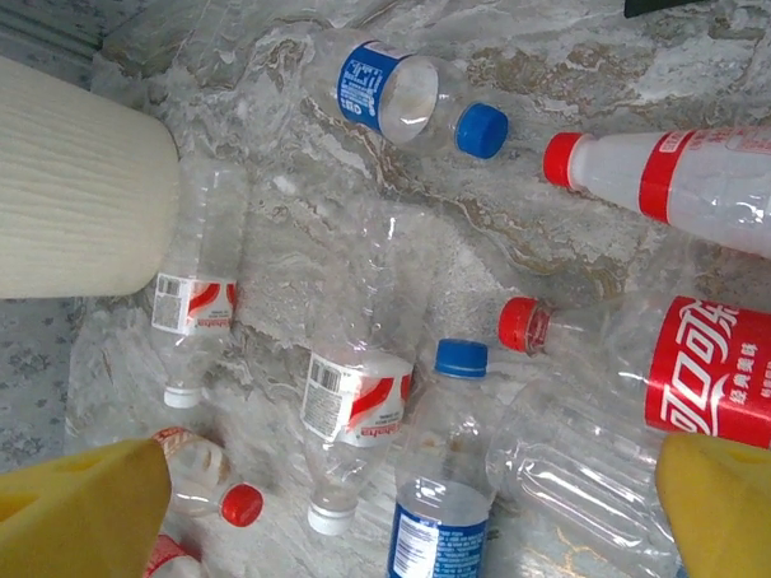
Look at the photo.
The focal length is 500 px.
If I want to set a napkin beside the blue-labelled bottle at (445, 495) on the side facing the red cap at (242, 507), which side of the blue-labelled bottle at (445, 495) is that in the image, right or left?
left
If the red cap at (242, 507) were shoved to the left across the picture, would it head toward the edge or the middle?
the edge
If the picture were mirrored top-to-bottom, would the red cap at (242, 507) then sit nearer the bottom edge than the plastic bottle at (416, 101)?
no
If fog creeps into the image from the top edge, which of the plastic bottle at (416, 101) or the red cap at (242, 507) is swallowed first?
the plastic bottle
